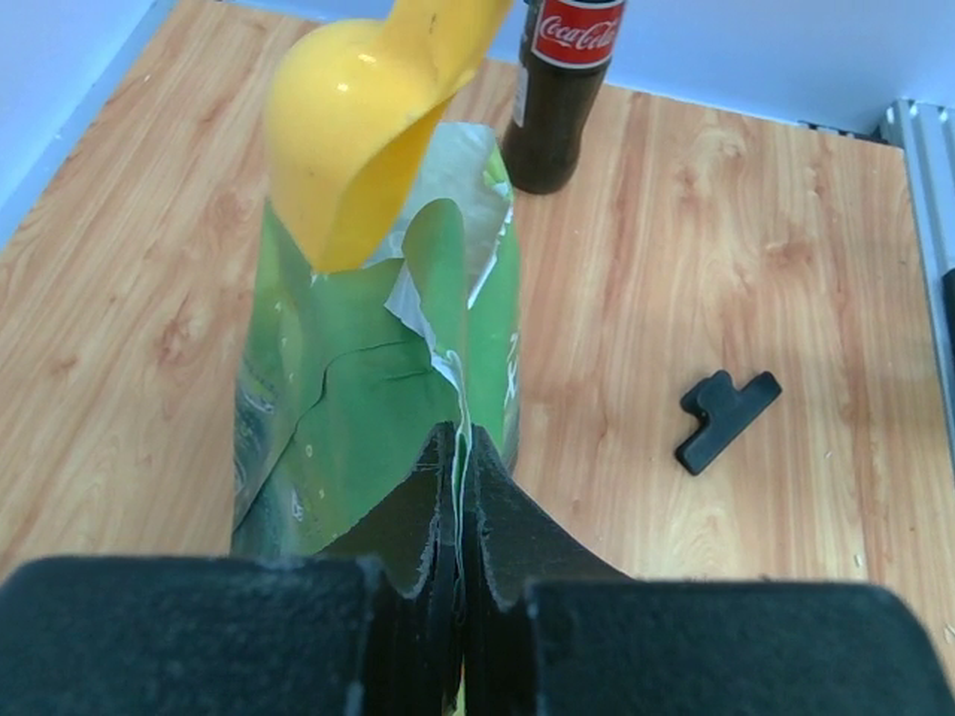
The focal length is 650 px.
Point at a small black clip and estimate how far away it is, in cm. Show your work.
Location: (724, 406)
Opposite edges: (695, 386), (739, 432)
Apparent size = sqrt((739 - 695)^2 + (432 - 386)^2) = 64 px
True size: about 4.3 cm
Depth = focal length * true size / apparent size = 650 * 4.3 / 64 = 43.7 cm
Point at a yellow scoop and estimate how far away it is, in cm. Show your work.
Location: (372, 75)
Opposite edges: (281, 64), (427, 143)
Apparent size = sqrt((427 - 281)^2 + (143 - 64)^2) = 166 px
True size: about 4.2 cm
Depth = focal length * true size / apparent size = 650 * 4.2 / 166 = 16.4 cm
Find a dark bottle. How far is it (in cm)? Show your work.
Location: (566, 85)
Opposite edges: (517, 83), (593, 100)
Apparent size = sqrt((593 - 517)^2 + (100 - 83)^2) = 78 px
True size: about 5.5 cm
Depth = focal length * true size / apparent size = 650 * 5.5 / 78 = 45.8 cm
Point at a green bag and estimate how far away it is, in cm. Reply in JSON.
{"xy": [381, 357], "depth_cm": 17.1}
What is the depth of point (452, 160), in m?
0.20
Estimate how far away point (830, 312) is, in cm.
50.7
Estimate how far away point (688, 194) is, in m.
0.55
